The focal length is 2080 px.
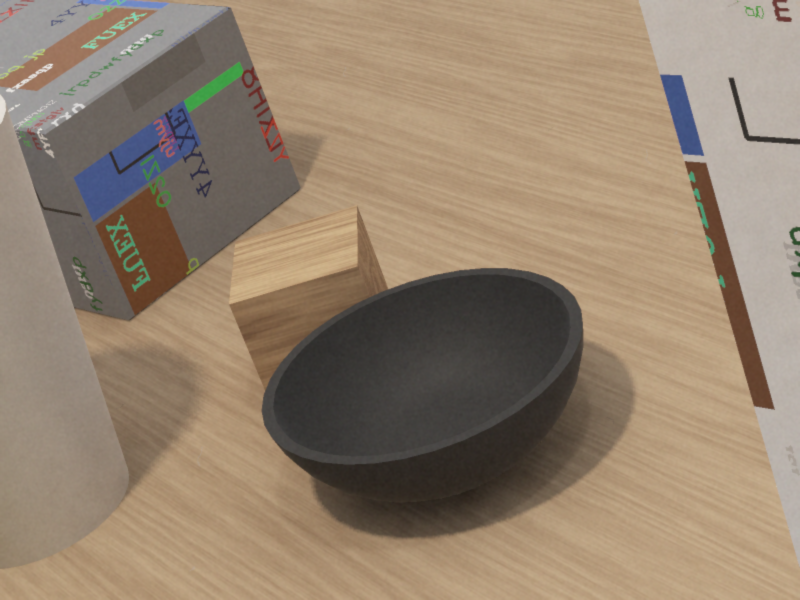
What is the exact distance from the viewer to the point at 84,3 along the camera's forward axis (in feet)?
2.246

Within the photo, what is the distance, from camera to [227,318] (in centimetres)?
61.0

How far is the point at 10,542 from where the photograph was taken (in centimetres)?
52.6

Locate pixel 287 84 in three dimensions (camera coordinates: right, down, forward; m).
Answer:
(-0.040, -0.078, 0.749)

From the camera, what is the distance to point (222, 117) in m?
0.642

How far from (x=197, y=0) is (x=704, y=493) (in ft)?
1.484

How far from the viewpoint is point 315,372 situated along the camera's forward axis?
524 mm

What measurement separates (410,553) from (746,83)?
0.867 ft

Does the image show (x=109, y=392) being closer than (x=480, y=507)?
No

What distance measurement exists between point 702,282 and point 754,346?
0.945 ft

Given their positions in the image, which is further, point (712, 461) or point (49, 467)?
point (49, 467)

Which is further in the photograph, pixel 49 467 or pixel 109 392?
pixel 109 392

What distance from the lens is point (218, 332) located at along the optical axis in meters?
0.604

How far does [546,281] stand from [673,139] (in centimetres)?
12.1

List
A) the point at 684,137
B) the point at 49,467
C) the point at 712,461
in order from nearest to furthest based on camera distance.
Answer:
the point at 684,137, the point at 712,461, the point at 49,467

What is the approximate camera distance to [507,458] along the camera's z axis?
18.78 inches

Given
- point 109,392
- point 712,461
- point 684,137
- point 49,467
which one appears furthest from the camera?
point 109,392

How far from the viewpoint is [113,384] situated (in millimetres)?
598

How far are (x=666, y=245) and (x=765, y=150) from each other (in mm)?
329

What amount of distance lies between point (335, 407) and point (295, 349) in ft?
0.058

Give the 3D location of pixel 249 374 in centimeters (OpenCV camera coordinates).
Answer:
(-4.2, 2.1, 57.7)

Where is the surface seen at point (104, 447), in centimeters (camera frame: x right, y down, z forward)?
(-7.6, 3.8, 53.4)

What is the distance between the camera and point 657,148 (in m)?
0.615
